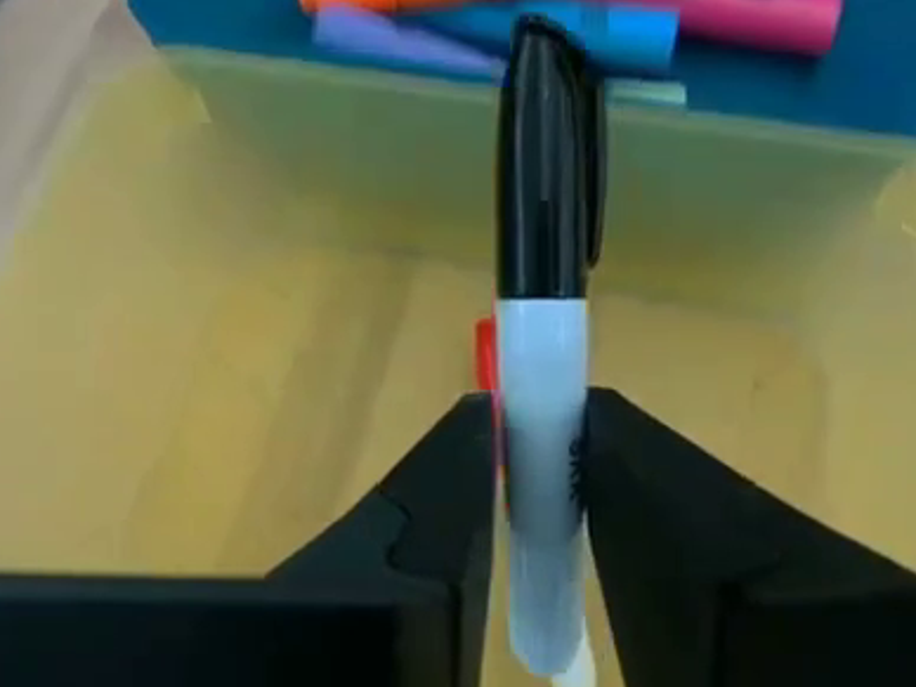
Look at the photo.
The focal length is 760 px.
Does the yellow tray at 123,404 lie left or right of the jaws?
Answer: The answer is left.
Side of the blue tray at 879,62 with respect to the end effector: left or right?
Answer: right
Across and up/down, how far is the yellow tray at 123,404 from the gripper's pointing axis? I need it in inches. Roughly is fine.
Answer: Move the gripper 4in left and 2in down.
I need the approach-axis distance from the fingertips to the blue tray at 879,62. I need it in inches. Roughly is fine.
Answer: I'd say 4in.
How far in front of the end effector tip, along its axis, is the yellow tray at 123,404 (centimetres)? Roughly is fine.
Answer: 8cm ahead.
